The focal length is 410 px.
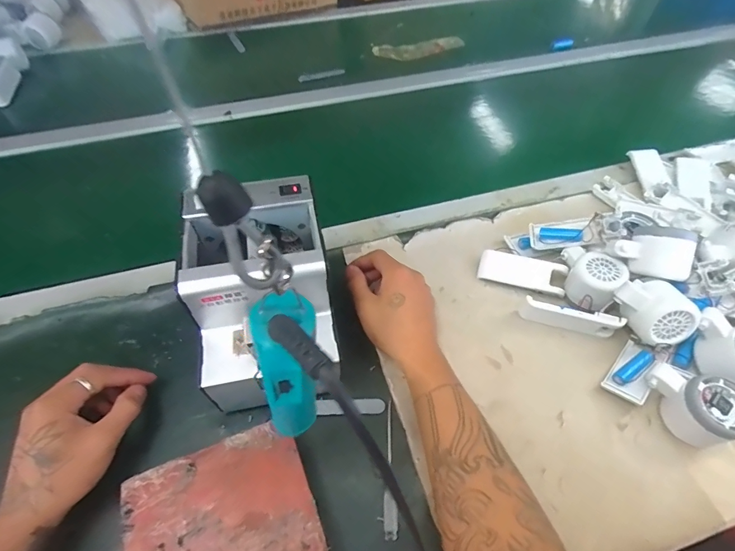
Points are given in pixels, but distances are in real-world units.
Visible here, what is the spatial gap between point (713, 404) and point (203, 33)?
1.070m

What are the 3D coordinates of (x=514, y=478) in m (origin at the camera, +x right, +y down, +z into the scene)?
(0.119, 0.164, 0.330)

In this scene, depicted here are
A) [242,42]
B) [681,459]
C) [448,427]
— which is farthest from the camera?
[242,42]

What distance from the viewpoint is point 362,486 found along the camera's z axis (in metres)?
0.375

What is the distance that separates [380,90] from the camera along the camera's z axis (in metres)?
0.905

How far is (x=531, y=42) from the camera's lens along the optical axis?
120.9 centimetres

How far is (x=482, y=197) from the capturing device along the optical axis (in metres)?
0.598

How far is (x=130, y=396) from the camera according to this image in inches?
15.15

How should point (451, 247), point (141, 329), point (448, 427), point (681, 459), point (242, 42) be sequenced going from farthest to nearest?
point (242, 42)
point (451, 247)
point (141, 329)
point (681, 459)
point (448, 427)

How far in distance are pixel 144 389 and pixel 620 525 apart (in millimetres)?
457

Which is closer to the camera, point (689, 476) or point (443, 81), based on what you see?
point (689, 476)

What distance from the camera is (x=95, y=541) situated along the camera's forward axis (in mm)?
346

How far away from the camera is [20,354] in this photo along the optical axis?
44.6 cm

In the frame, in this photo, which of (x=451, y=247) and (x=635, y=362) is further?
(x=451, y=247)

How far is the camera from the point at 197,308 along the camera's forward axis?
345mm

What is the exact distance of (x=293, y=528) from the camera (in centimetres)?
32.5

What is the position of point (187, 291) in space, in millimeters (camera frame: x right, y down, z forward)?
(-148, 13, 334)

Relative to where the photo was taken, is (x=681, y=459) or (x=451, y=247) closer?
(x=681, y=459)

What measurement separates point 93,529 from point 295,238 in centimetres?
31.3

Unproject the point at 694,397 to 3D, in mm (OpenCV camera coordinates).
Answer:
(303, 113, 378)

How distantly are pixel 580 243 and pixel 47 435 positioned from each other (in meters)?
0.575

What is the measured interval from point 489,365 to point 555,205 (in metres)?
0.277

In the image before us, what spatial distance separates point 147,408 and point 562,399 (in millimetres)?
425
